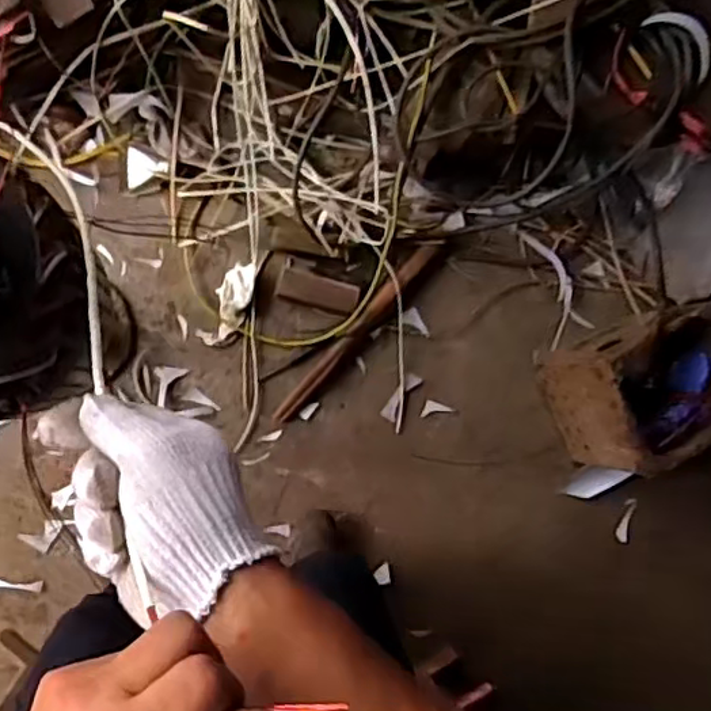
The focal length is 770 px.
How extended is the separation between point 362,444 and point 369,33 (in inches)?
24.45

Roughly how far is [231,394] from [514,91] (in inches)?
23.66

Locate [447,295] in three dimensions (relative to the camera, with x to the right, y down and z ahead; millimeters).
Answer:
(144, -94, 1373)

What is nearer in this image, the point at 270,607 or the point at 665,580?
the point at 270,607

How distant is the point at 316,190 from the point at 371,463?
45.3cm

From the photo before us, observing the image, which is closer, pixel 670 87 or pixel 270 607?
pixel 270 607

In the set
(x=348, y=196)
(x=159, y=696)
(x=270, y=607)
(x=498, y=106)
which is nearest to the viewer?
(x=159, y=696)

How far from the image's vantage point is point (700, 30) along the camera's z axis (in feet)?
3.85

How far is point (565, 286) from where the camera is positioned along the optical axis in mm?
1398

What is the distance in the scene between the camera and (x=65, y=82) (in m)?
1.14

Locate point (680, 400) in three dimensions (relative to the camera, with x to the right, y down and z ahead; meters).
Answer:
(0.453, 0.074, 1.198)

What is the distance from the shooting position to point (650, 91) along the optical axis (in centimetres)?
116.7

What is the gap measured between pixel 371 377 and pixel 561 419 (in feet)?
1.03

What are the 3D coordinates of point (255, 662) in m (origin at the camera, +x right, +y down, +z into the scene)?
(-0.044, 0.136, 0.326)

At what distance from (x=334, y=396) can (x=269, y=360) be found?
0.12 metres

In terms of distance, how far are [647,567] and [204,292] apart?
87.2 cm

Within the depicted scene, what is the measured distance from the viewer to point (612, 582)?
1386 mm

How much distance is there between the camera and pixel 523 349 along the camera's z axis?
4.469 feet

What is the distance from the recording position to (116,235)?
123.6 centimetres

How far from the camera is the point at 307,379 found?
1.29 meters

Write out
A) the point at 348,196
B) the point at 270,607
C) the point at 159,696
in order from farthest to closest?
the point at 348,196 → the point at 270,607 → the point at 159,696

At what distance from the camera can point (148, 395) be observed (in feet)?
4.04

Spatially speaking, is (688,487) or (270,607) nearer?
(270,607)
